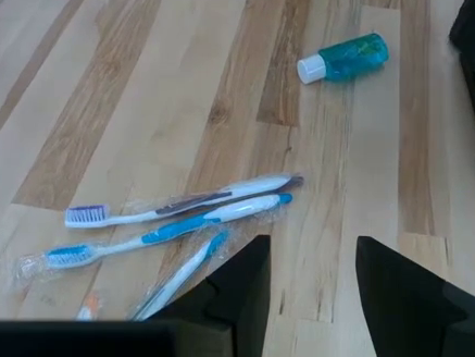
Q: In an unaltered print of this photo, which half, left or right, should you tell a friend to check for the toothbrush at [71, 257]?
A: left
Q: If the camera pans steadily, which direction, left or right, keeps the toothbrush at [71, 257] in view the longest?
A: left
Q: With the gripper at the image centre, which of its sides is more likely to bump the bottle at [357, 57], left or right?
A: right
